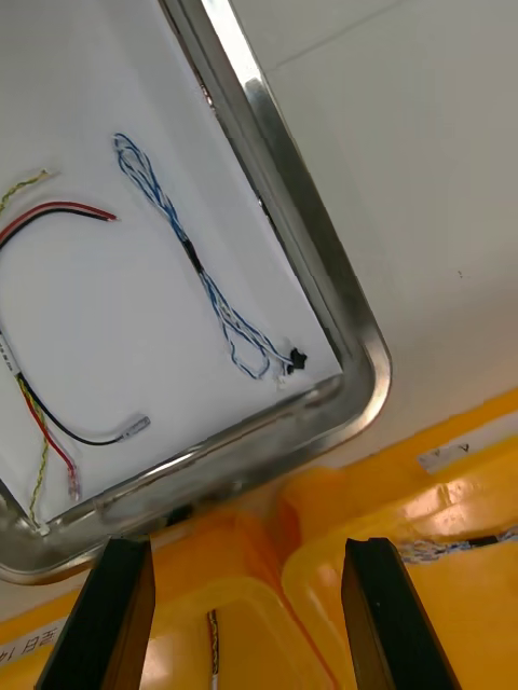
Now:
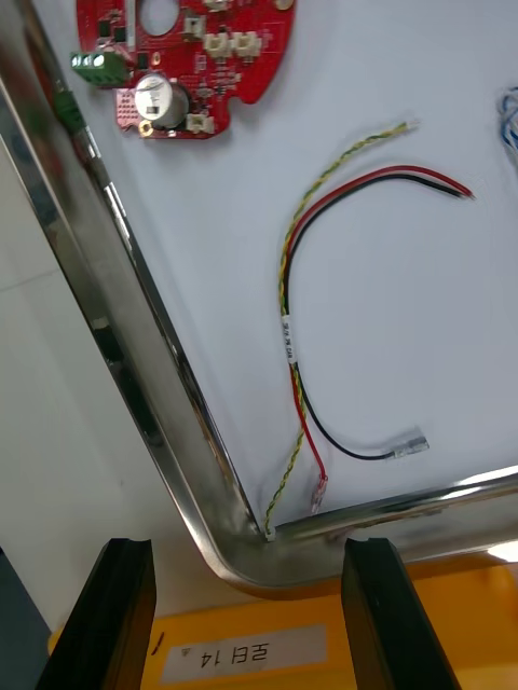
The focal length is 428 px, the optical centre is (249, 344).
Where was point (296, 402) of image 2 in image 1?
[30, 407]
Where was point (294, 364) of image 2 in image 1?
[17, 375]
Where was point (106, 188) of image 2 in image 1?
out of view
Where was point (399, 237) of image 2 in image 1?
[72, 258]
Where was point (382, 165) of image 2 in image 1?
[40, 203]
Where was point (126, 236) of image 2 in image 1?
out of view
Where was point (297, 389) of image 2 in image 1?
[27, 396]
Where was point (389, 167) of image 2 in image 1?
[46, 204]
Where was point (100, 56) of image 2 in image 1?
out of view
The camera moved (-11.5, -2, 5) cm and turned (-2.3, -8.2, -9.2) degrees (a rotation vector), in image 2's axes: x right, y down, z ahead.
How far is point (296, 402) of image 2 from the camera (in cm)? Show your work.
In image 1: (30, 407)
Lens distortion: small
Without the rotation = (30, 407) rotated by (2.3, 8.2, 9.2) degrees = (98, 358)
Disparity in x = 98 − 296 = -198 px
Pixels from centre = 98 − 249 = -151 px
Depth = (focal length × move right − pixels from centre × move ahead) / disparity = (428 × (-11.5) − (-151) × 5) / (-198) = (-4922 − (-755)) / (-198) = -4167 / (-198) = 21.0 cm
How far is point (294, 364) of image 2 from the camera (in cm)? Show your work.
In image 1: (17, 375)
Lens distortion: small
Without the rotation = (17, 375) rotated by (2.3, 8.2, 9.2) degrees = (90, 326)
Disparity in x = 90 − 294 = -204 px
Pixels from centre = 90 − 249 = -159 px
Depth = (focal length × move right − pixels from centre × move ahead) / disparity = (428 × (-11.5) − (-159) × 5) / (-204) = (-4922 − (-795)) / (-204) = -4127 / (-204) = 20.2 cm
